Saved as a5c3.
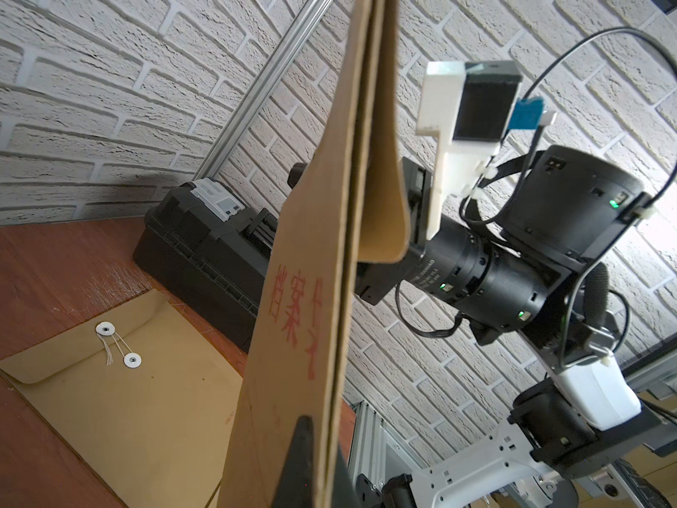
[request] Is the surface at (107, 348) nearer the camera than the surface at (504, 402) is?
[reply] yes
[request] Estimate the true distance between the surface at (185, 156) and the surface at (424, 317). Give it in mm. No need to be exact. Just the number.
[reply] 690
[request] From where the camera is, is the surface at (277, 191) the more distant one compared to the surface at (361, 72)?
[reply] yes
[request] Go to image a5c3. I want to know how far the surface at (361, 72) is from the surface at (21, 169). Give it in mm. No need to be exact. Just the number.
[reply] 571
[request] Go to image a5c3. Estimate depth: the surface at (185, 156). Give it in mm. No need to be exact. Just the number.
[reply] 660
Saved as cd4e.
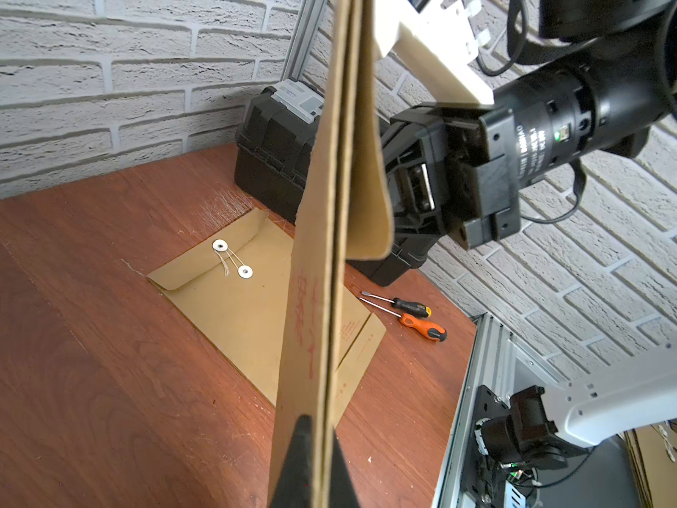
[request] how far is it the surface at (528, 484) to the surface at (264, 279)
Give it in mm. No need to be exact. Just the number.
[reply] 549
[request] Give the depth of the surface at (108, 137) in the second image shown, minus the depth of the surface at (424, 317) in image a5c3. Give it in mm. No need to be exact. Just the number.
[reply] -291
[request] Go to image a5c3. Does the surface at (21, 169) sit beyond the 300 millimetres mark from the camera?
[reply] yes
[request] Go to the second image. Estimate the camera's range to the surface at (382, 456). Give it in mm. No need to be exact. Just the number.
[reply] 414
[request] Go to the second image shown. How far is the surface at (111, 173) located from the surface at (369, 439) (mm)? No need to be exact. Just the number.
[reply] 585
